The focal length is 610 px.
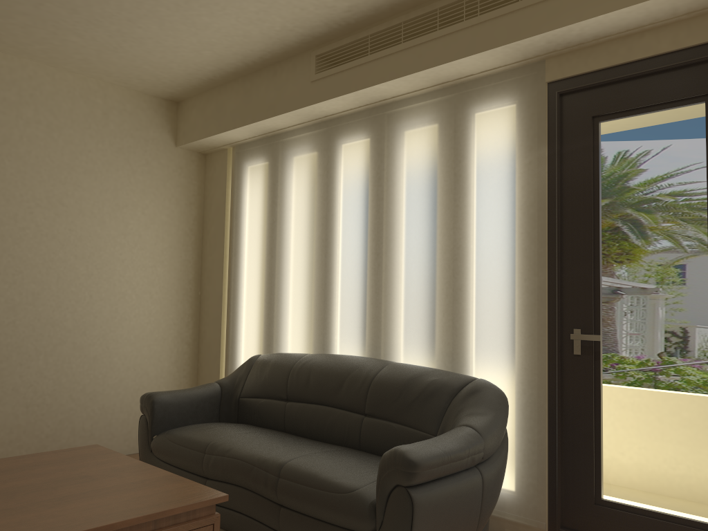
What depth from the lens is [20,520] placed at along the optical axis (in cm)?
209

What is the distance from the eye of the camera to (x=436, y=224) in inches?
147

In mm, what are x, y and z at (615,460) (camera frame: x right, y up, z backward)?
(1279, -957, -3006)

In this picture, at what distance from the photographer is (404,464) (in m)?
2.51

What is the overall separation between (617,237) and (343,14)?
206cm

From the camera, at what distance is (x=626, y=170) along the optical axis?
306 centimetres

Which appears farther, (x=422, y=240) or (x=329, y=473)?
(x=422, y=240)

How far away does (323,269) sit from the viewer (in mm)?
4401

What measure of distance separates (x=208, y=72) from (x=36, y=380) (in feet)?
8.61

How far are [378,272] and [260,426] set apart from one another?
129cm

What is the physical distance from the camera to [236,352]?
5.06 m

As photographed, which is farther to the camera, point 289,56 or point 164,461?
point 289,56

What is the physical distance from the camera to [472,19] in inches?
130

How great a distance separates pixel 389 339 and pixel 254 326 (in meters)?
1.41

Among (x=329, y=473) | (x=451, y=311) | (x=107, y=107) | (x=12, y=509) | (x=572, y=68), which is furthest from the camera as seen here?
(x=107, y=107)

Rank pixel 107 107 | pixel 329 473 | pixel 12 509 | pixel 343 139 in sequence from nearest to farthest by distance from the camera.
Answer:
pixel 12 509 < pixel 329 473 < pixel 343 139 < pixel 107 107

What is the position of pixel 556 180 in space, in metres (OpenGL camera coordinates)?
(1.07, 0.45, -3.24)

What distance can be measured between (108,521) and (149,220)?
344 centimetres

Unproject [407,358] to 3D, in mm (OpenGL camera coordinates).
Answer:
(335, -581, -3833)

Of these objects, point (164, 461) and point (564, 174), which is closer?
point (564, 174)

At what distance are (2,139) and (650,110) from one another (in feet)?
13.8

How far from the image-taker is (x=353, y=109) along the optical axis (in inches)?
167

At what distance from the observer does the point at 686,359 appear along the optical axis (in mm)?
2815
